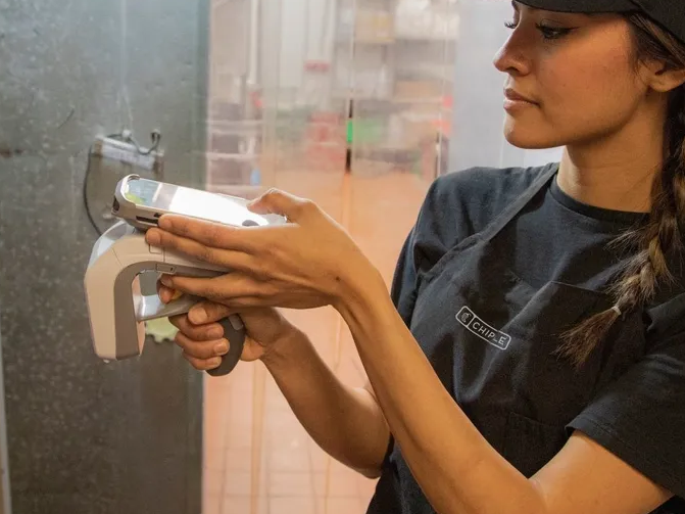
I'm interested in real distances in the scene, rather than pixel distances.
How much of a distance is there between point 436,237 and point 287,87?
2.23 ft

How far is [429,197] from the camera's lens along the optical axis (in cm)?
110

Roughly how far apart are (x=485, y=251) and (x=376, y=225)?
0.72 metres

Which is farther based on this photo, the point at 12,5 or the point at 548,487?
the point at 12,5

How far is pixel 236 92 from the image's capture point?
1.60 m

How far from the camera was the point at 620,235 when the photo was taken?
928 millimetres

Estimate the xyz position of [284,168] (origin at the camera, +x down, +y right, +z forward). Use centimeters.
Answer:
(-18, -12, 167)

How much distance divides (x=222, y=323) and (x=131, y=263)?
157 mm

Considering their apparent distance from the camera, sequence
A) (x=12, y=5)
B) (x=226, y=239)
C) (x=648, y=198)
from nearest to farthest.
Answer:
(x=226, y=239)
(x=648, y=198)
(x=12, y=5)

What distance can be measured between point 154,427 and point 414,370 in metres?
1.10

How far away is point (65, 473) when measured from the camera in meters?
1.73

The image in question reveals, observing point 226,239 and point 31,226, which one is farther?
point 31,226

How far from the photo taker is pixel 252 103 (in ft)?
5.28

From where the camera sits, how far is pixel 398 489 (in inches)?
40.1

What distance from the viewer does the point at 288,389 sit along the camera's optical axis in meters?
1.03

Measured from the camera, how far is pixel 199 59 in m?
1.55

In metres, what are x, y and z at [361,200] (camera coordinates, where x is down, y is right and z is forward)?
(-0.12, 0.04, 1.70)

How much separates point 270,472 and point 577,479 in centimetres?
114

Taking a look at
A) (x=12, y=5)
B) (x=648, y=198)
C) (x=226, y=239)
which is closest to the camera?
(x=226, y=239)

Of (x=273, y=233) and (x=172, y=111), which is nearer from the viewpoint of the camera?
(x=273, y=233)

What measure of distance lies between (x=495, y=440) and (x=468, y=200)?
1.03 feet

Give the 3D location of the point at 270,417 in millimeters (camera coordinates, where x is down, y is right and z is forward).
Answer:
(353, -161, 1789)

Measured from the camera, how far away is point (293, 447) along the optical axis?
1.81 m
